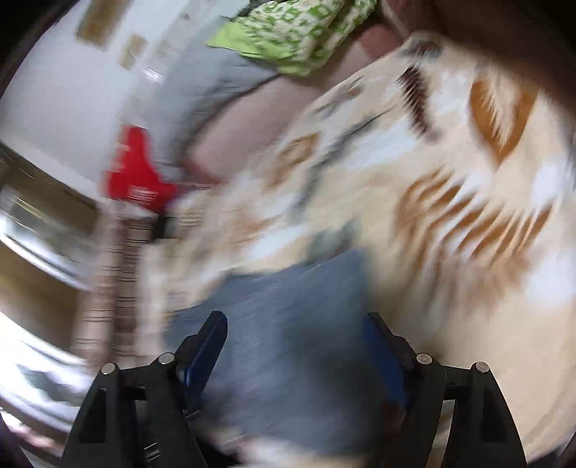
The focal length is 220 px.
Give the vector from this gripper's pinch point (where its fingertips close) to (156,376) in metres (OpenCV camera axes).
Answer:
(-0.051, 0.009, -0.067)

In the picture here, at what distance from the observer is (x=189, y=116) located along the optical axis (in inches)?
20.50

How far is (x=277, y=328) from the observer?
239 millimetres

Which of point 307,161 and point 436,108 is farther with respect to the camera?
point 307,161

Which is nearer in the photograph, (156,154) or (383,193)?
(383,193)

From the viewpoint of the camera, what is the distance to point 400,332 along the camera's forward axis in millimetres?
145

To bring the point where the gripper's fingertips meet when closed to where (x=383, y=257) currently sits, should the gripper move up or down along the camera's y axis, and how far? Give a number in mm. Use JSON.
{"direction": "up", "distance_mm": 33}

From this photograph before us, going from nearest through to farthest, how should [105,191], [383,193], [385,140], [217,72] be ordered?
[383,193] → [385,140] → [217,72] → [105,191]

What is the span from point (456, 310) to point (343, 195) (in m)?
0.176

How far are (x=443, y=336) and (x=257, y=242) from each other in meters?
0.296

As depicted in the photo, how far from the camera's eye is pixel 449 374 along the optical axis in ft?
0.203

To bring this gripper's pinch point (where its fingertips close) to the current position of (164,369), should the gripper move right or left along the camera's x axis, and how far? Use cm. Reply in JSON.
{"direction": "left", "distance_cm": 5.0}

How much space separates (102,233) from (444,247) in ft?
3.323

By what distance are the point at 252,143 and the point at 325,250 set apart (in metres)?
0.496

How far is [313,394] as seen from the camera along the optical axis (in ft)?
0.557

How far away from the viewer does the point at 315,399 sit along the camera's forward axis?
166 millimetres

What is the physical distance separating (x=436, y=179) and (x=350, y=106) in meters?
0.259

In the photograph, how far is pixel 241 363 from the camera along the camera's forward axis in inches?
9.88

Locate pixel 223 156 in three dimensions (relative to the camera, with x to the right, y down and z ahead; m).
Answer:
(-0.218, -0.310, 0.633)

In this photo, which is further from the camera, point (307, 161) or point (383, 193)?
point (307, 161)

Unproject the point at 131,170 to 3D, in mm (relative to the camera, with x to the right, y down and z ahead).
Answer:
(-599, -313, 628)

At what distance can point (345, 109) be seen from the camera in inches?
13.35

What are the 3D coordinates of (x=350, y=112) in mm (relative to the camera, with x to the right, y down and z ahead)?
(103, -248, 324)

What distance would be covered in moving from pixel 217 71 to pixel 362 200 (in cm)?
54.2

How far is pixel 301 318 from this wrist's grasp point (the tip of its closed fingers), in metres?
0.098

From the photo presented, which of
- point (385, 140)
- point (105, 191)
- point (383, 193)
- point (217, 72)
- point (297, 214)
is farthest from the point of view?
point (105, 191)

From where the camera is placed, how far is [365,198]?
0.214m
